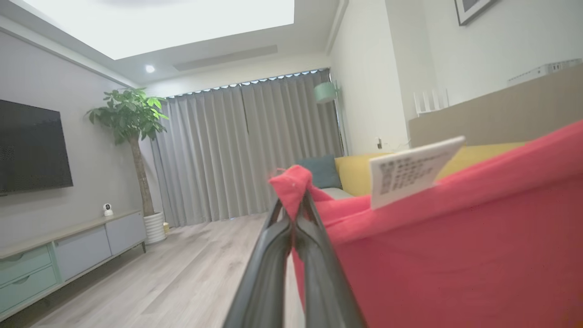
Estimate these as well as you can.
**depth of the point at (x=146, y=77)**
approx. 330 cm

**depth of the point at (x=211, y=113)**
approx. 348 cm

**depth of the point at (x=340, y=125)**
approx. 348 cm

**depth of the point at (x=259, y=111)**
approx. 350 cm

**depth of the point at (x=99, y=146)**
approx. 247 cm

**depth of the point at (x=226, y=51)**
approx. 305 cm

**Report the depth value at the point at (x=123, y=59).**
approx. 276 cm

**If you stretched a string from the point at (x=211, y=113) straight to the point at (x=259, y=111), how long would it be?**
approx. 76 cm

